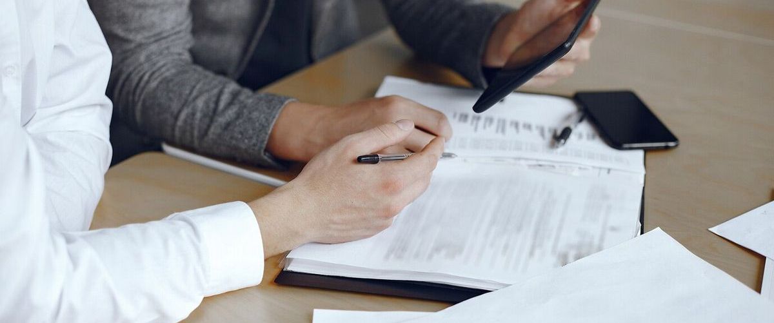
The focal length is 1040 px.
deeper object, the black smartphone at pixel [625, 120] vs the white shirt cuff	The black smartphone
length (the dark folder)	0.30m
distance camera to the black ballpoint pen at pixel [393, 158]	0.94m
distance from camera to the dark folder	0.86m
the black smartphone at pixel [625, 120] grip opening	0.06m
